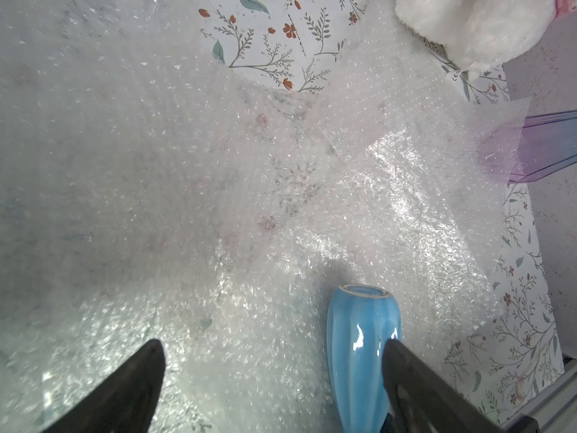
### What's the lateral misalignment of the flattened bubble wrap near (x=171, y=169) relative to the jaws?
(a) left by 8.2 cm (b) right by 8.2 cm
a

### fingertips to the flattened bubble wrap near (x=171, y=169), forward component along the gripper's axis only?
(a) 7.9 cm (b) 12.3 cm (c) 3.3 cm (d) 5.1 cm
b

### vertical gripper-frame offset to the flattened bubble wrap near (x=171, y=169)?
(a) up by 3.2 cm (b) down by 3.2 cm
a

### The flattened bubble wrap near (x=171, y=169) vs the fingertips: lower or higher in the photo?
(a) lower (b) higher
b

